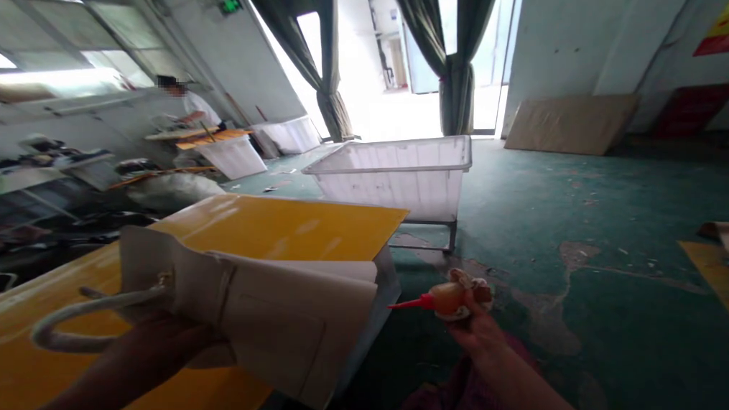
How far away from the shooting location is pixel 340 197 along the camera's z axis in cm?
111.5

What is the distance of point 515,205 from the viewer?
5.279ft

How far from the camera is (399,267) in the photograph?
1.24 m

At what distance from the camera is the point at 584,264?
99.8cm

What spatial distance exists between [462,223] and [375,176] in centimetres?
93.6

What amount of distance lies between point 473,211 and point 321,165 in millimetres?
1168

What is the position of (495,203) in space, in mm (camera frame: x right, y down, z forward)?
(1027, -23, 1688)

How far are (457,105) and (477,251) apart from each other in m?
2.82

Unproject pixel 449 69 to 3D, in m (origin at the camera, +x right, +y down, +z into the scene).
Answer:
(1.053, -2.163, 2.939)

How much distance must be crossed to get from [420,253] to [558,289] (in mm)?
713

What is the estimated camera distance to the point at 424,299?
33.7 centimetres

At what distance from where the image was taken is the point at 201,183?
9.983ft

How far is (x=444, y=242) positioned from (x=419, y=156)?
0.70m

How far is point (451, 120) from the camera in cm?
319.9

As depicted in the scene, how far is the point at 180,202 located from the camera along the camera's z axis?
2874 mm

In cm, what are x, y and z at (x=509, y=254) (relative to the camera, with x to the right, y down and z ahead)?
(82.2, 36.7, 116.0)

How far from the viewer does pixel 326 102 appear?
155.12 inches
